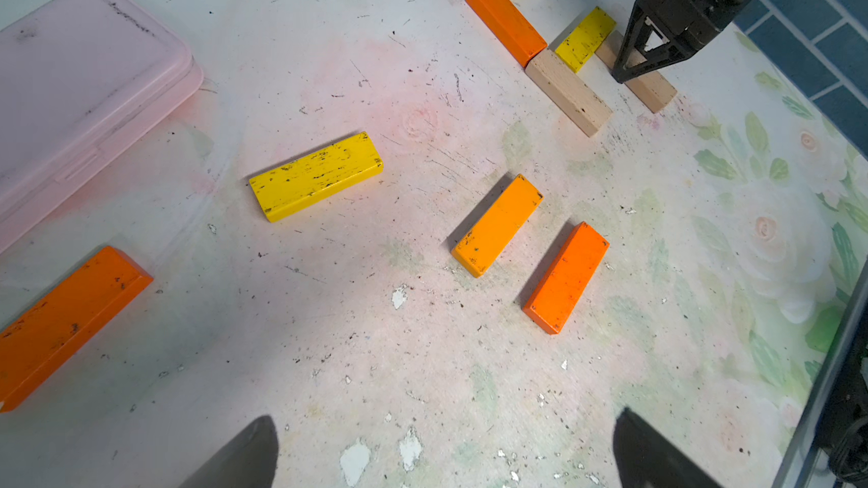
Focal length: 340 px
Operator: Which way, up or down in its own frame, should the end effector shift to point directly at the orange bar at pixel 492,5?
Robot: up
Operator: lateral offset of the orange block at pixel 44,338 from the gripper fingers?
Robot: left by 22.2 cm
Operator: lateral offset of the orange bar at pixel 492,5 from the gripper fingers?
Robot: right by 4.4 cm
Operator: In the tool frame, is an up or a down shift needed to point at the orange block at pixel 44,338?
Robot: down
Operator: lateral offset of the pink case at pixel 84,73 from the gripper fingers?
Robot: left by 22.5 cm
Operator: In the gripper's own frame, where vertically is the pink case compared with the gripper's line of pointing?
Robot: up by 7.0 cm
